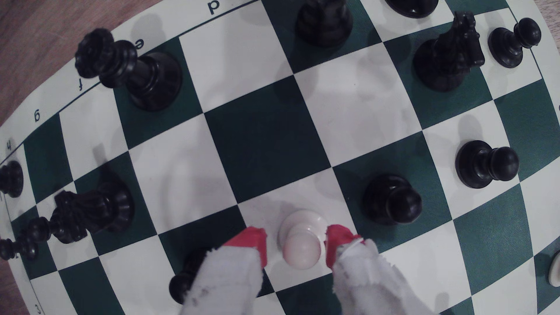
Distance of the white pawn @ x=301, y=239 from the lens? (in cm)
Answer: Approx. 11.6 cm.
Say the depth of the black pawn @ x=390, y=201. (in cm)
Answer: Approx. 10.2 cm.
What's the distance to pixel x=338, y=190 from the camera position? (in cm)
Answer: Approx. 13.0 cm.
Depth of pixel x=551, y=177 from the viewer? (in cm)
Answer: Approx. 12.3 cm.
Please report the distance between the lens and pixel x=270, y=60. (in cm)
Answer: Approx. 13.1 cm.
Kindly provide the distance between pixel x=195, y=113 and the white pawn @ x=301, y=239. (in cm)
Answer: Approx. 6.2 cm.
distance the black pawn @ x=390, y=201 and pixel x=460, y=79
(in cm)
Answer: Approx. 5.9 cm.
